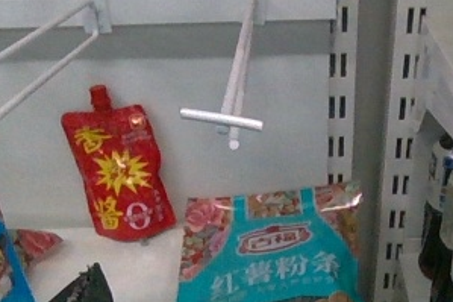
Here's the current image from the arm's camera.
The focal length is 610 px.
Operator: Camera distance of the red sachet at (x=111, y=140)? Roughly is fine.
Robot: About 65 centimetres.
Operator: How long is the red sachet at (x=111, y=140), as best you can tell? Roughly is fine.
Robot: About 18 centimetres.
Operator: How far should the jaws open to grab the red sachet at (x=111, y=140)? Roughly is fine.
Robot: About 9 centimetres.
